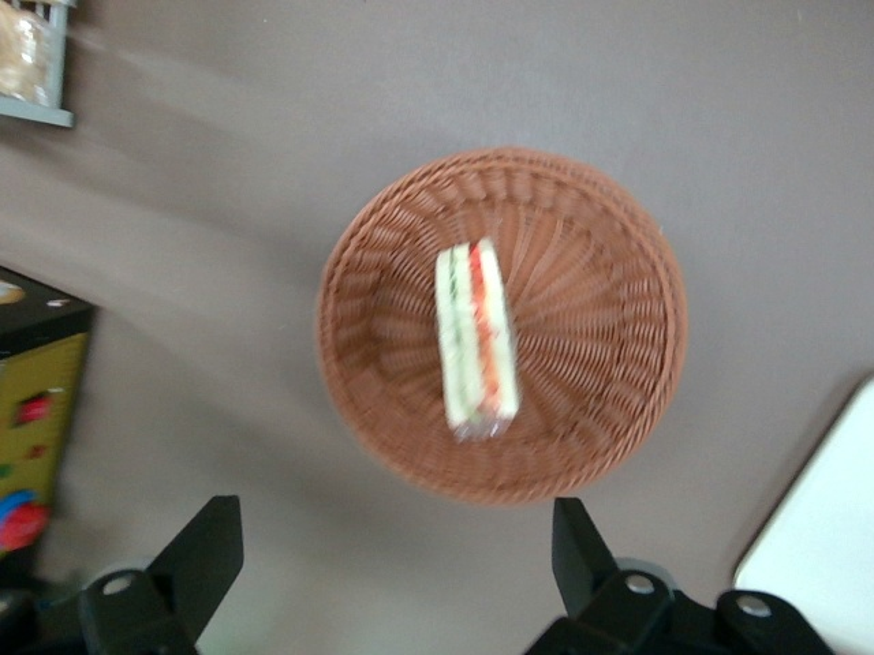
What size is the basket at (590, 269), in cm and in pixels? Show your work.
Real span ≈ 28.9 cm
Edge pixels: (317, 325), (686, 325)
Apparent span = 686 − 317 = 369 px
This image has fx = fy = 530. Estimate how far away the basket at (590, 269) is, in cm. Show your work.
Distance = focal length × real span ÷ apparent span = 530 × 28.9 ÷ 369 = 41.5 cm
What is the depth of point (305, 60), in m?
0.431
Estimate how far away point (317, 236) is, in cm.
46.7
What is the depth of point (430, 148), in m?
0.441
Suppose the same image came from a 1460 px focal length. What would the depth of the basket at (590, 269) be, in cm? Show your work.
Distance = focal length × real span ÷ apparent span = 1460 × 28.9 ÷ 369 = 114.3 cm
